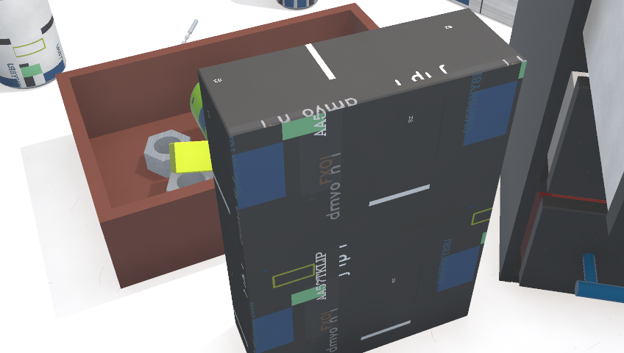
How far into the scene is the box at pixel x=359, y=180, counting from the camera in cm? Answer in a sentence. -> The camera is separated from the box at pixel x=359, y=180 by 38.0 centimeters.
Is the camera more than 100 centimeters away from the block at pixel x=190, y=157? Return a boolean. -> false
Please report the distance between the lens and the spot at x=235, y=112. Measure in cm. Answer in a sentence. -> Along the camera's viewing axis, the spot at x=235, y=112 is 33.9 centimeters out.
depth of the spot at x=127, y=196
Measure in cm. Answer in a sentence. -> Seen from the camera, the spot at x=127, y=196 lies at a depth of 61.7 centimeters.
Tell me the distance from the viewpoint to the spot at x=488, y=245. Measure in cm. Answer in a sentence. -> Seen from the camera, the spot at x=488, y=245 lies at a depth of 57.4 centimeters.
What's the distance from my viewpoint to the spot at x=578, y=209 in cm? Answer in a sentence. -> Measured from the camera, the spot at x=578, y=209 is 46.8 centimeters away.
